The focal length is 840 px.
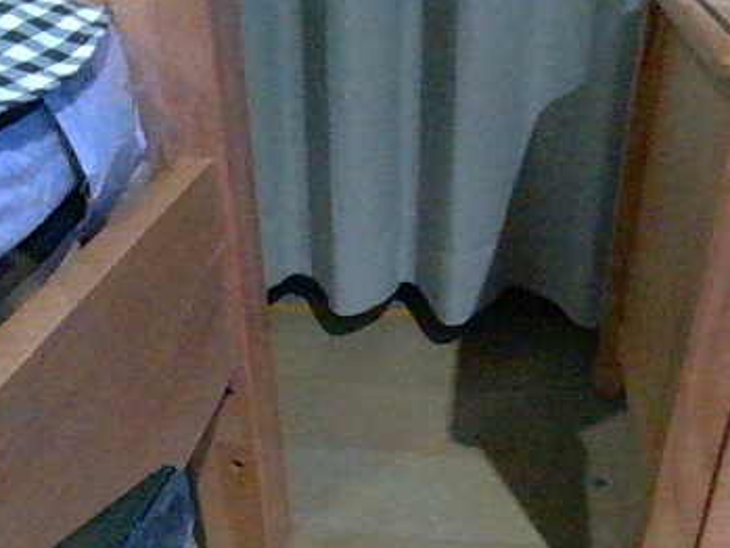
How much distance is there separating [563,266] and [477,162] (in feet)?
0.58

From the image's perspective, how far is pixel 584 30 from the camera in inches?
34.06

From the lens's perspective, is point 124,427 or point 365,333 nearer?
point 124,427

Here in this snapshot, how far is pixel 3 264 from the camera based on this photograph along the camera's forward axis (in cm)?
38.0

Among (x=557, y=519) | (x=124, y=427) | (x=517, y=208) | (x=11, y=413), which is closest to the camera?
(x=11, y=413)

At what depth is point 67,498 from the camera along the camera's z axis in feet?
1.20

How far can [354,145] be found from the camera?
3.018 feet

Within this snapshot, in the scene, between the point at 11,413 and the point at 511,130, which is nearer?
the point at 11,413

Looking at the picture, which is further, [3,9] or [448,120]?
[448,120]

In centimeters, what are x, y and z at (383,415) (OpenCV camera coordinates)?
(2.2, 15.4, 90.4)

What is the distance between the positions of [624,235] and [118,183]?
49.0 cm

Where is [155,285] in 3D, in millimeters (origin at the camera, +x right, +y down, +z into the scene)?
(-109, 7, 454)

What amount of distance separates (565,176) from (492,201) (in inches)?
3.44

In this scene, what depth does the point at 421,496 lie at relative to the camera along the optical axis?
0.79m

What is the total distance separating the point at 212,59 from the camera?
0.49 meters

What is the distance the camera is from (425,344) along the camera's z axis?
1.03 metres

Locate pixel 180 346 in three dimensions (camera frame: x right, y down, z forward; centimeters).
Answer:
(-10.4, 4.2, 48.9)

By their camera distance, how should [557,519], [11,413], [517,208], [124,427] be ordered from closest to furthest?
1. [11,413]
2. [124,427]
3. [557,519]
4. [517,208]

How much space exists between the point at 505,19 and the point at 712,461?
510mm

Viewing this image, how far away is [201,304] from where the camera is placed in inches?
20.47

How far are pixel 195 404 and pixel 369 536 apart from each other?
30.5 cm

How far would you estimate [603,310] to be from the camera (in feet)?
2.81

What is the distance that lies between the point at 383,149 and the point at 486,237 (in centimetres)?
15.9
